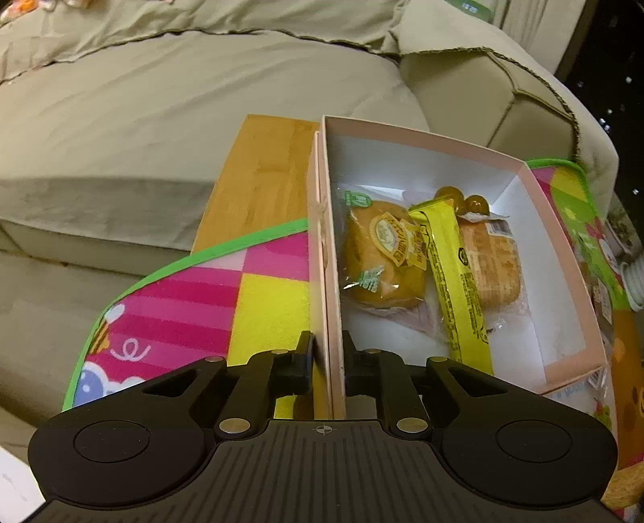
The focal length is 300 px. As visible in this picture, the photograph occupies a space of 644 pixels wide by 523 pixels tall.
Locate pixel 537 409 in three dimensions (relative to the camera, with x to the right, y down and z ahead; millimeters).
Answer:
(56, 37, 56)

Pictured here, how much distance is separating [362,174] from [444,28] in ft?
1.452

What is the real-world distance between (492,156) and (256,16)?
787mm

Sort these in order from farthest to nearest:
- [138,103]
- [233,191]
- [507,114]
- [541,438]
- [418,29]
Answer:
1. [418,29]
2. [138,103]
3. [507,114]
4. [233,191]
5. [541,438]

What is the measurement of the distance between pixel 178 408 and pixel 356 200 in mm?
161

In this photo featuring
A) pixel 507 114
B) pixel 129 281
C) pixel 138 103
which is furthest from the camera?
pixel 129 281

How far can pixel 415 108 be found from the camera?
0.519m

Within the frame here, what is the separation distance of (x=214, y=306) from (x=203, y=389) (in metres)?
0.111

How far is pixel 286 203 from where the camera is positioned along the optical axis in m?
0.242

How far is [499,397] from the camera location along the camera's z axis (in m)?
0.065

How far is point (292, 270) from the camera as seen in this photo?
20.2cm

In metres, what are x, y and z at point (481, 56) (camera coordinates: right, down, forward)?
(0.228, -0.301, 0.310)

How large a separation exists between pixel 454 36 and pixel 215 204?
473 mm

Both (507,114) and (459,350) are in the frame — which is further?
(507,114)

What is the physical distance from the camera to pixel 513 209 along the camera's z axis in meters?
0.225

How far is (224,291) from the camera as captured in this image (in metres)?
0.186

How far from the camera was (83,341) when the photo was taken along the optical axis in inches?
22.09

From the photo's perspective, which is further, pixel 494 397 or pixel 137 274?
pixel 137 274

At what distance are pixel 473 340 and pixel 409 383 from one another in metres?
0.111

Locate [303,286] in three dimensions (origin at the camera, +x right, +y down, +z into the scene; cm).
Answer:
(-1.2, 1.4, 19.6)

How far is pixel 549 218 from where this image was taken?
193mm

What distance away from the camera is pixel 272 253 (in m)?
0.208

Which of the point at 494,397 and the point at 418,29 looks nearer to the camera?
the point at 494,397
